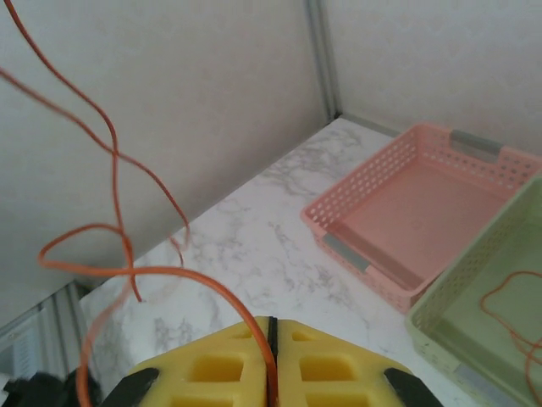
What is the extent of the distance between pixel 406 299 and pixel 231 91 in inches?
20.60

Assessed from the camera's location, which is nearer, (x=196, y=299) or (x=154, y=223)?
(x=196, y=299)

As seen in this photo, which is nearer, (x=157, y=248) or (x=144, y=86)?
(x=144, y=86)

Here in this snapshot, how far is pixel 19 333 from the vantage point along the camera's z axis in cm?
62.9

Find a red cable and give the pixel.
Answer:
[119, 246]

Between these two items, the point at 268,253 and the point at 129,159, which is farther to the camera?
the point at 129,159

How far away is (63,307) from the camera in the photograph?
0.64 meters

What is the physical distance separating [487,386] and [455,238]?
24.2 cm

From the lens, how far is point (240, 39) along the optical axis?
0.66 m

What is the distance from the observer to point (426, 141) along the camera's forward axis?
598 mm

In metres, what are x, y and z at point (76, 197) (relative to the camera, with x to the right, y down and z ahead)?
(-0.359, -0.017, 0.613)

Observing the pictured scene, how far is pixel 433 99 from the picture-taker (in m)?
0.62

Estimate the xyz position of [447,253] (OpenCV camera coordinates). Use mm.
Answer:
(258, 70, 486)

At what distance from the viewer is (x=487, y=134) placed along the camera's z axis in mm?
570

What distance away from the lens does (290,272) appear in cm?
54.9

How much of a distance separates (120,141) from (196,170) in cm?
17.1

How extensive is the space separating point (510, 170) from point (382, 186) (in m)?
0.19

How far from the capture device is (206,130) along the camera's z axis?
27.82 inches
